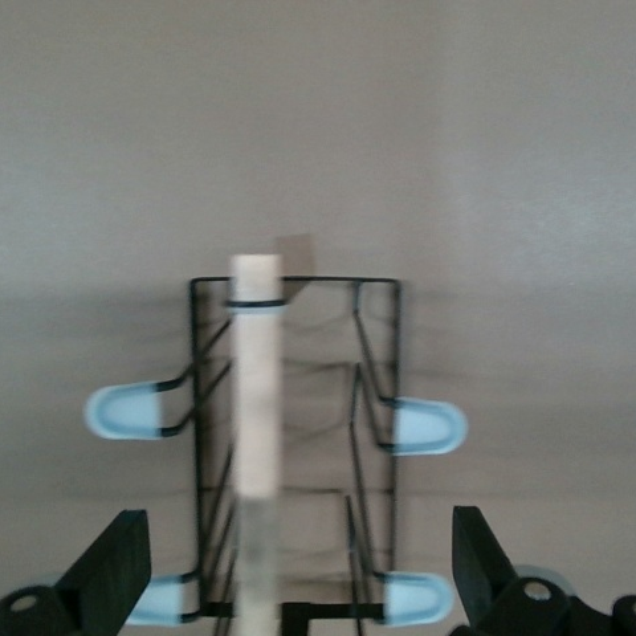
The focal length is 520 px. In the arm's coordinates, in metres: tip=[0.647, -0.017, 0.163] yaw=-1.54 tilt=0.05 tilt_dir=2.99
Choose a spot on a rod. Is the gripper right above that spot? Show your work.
Rod: pixel (259, 439)
Spot straight below the gripper: (321, 386)
Offset right in the picture ≈ -0.015 m
Offset up in the picture ≈ 0.022 m (measured parallel to the ground, though from here the point appears below the landing spot)
Picture right, in the arm's axes = (cos(yaw), sin(yaw)) = (cos(-1.54), sin(-1.54)) = (0.031, -1.000)
Picture up, in the arm's axes = (-sin(yaw), cos(yaw)) = (1.000, 0.031)
Move = offset right · picture right + offset up · picture up = -0.015 · (0.031, -1.000) + 0.022 · (1.000, 0.031) = (0.022, 0.016) m
Goal = tip + move = (0.647, -0.017) + (0.022, 0.016) = (0.669, -0.001) m
Distance to move = √(0.022² + 0.016²) = 0.027 m
Lined up (within 0.02 m)? 0.027 ≥ 0.02, so no
